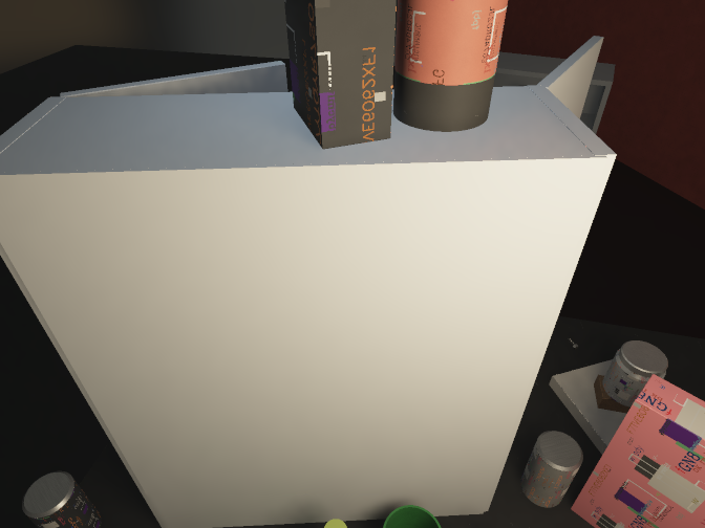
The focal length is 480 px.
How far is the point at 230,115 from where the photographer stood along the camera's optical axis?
1.481 ft

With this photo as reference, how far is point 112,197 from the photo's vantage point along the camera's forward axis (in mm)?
380

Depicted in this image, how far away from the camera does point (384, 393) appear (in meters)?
0.55

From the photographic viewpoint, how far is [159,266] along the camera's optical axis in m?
0.42

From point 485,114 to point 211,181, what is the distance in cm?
24.3

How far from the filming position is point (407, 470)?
66.7 cm

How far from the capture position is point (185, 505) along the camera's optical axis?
701 mm

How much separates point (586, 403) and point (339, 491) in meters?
0.49

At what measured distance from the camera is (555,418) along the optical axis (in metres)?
0.89

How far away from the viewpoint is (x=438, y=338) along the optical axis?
0.50 meters

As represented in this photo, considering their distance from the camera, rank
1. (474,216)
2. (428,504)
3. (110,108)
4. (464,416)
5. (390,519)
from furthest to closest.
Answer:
1. (428,504)
2. (390,519)
3. (464,416)
4. (110,108)
5. (474,216)

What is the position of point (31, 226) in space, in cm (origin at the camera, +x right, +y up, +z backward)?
(-26.1, 3.0, -39.4)

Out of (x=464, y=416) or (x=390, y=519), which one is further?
(x=390, y=519)

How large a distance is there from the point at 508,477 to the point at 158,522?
1.848ft

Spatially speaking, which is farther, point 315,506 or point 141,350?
point 315,506

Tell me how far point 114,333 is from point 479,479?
0.53 meters

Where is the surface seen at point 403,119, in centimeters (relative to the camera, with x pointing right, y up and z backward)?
(4.6, 12.9, -43.1)
